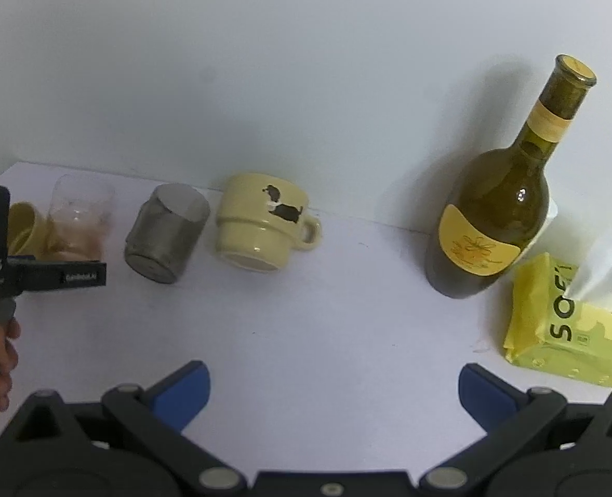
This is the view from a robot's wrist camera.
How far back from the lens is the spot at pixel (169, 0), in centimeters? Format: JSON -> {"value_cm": 28.5}
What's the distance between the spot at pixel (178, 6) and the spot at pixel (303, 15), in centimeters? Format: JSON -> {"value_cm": 11.8}
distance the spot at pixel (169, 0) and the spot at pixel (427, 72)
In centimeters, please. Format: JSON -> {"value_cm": 24.1}
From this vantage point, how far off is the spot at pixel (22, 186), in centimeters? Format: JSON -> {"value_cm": 47.0}
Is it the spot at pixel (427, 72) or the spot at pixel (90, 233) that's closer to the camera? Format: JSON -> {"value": "spot at pixel (427, 72)"}
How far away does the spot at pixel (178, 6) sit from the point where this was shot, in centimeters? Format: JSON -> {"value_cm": 29.0}
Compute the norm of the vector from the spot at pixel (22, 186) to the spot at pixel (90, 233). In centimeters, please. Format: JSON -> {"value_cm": 22.7}
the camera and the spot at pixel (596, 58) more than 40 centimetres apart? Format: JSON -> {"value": false}
